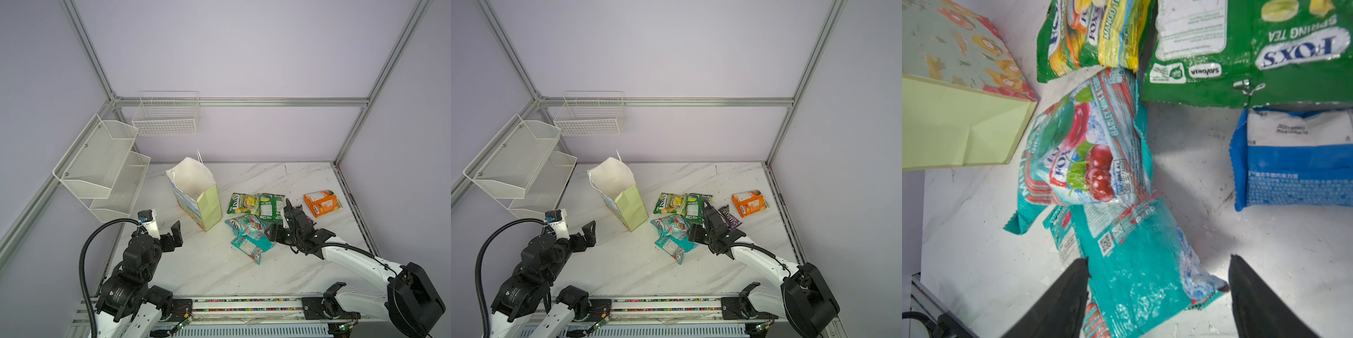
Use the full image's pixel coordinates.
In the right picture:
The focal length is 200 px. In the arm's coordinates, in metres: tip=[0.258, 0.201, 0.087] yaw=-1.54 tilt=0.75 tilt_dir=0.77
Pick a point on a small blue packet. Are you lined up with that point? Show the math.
Small blue packet: at (1340, 163)
Spot straight below the gripper: (1204, 224)
Gap right in the image ≈ 0.077 m
Gap up in the image ≈ 0.044 m
Image right, in the arm's axes = (cos(yaw), sin(yaw)) = (cos(-1.54), sin(-1.54)) = (0.031, -1.000)
Image up, in the arm's axes = (-sin(yaw), cos(yaw)) = (1.000, 0.031)
Move = gap right * image right + gap up * image up = 0.077 * (0.031, -1.000) + 0.044 * (1.000, 0.031) = (0.046, -0.076) m
Target = tip + move = (0.258, 0.201) + (0.046, -0.076) = (0.304, 0.125) m
Length of the move = sqrt(0.046^2 + (-0.076)^2) = 0.089 m
Lined up (within 0.02 m)? 0.089 >= 0.02, so no
